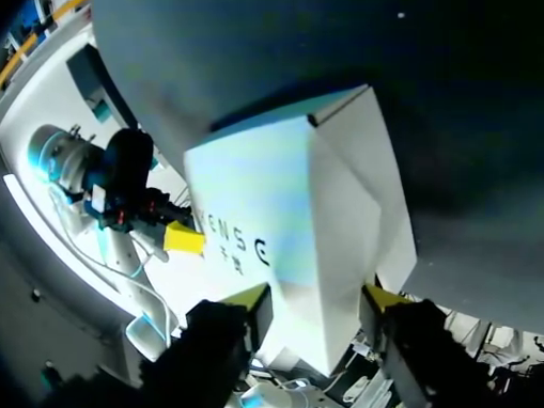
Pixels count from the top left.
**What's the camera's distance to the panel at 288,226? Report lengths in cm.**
9 centimetres

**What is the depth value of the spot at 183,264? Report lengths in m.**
3.03 metres

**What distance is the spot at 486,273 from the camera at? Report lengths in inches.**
4 inches

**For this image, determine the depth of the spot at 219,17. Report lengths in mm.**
96 millimetres

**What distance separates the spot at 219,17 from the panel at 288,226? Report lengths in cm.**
13 centimetres

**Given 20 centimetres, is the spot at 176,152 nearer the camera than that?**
no

